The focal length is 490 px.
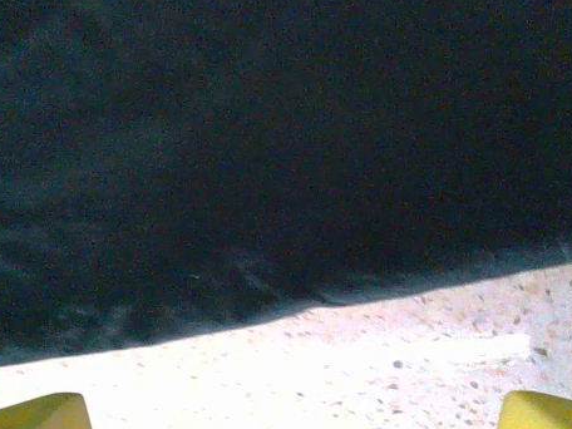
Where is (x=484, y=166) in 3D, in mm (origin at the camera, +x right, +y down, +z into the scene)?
(62, -15, 154)

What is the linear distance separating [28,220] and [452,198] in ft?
0.640

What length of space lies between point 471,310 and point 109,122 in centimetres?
15.9

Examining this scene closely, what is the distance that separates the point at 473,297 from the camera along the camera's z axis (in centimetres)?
16.8

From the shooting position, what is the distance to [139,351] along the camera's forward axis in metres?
0.236

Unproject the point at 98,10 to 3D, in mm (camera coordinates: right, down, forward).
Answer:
(-73, -79, 192)

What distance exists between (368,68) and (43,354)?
0.223 m

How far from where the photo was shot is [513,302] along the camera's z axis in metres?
0.163

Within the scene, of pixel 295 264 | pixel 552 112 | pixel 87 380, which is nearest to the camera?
pixel 552 112

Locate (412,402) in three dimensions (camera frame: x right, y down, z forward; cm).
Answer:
(4.9, 7.3, 18.7)

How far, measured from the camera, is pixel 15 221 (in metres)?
0.240

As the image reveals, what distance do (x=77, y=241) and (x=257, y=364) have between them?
102 millimetres

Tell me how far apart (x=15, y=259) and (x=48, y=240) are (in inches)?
1.12

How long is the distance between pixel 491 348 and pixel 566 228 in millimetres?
49

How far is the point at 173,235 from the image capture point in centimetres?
20.7

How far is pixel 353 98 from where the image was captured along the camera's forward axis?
0.164 m

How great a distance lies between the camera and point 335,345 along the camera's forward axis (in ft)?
0.635

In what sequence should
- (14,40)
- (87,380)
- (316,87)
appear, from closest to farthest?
(316,87)
(14,40)
(87,380)

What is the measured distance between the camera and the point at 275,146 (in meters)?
0.179

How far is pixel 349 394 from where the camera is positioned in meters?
0.197

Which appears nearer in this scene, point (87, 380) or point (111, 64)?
point (111, 64)

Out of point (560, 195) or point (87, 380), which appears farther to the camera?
point (87, 380)

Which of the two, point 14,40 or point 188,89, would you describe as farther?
point 14,40
